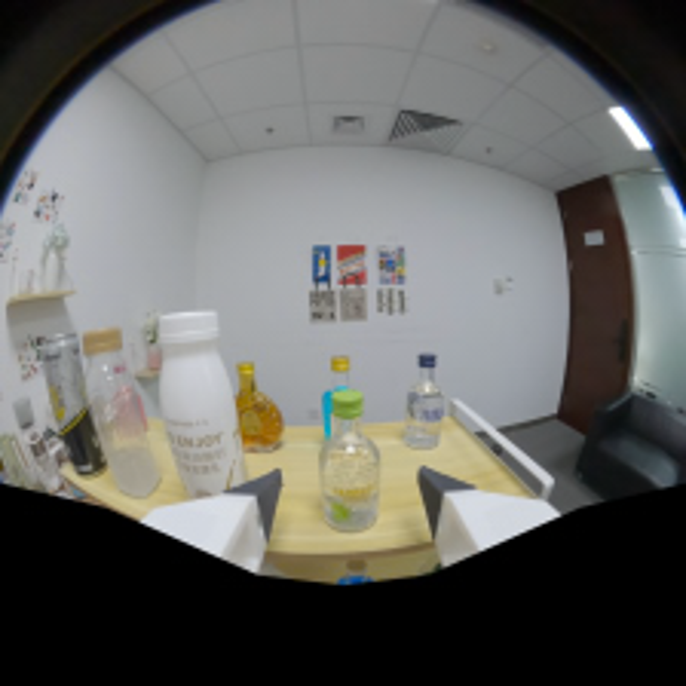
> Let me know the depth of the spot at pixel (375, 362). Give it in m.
About 2.008 meters from the camera.
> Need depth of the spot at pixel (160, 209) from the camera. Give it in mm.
1237 millimeters.
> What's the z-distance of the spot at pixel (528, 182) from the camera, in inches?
Maybe 72.3 inches.
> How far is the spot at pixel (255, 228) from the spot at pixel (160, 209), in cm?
That's roughly 77.0 centimeters.
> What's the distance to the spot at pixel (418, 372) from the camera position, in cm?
That's 203.6 centimeters.
